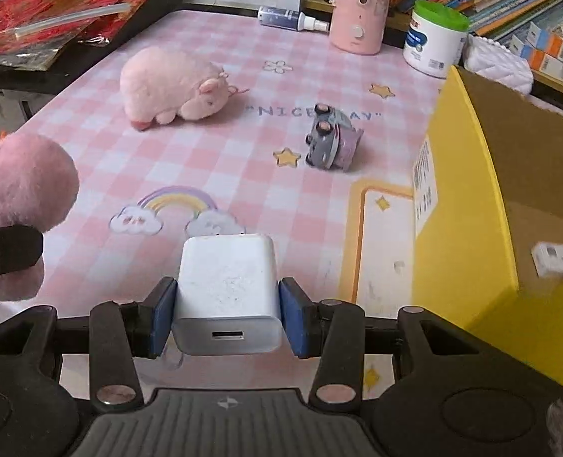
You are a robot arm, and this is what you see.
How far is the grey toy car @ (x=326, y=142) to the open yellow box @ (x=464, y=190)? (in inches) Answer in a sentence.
The open yellow box @ (x=464, y=190) lies at a distance from the grey toy car @ (x=326, y=142) of about 5.5 inches.

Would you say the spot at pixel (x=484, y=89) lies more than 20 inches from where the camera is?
No.

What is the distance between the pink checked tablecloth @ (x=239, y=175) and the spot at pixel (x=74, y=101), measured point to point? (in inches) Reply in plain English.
Straight-line distance, the pink checked tablecloth @ (x=239, y=175) to the spot at pixel (x=74, y=101): 9.5 inches.

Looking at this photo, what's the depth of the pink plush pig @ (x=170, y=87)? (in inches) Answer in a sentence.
The pink plush pig @ (x=170, y=87) sits 12.8 inches from the camera.

